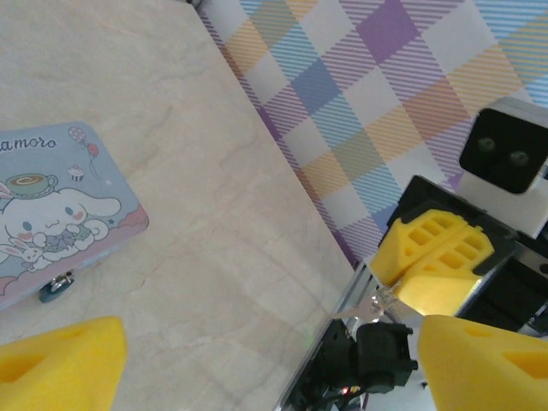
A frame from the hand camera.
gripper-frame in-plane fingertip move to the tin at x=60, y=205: left 7.1 inches, down 2.1 inches
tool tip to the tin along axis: 7.6 inches
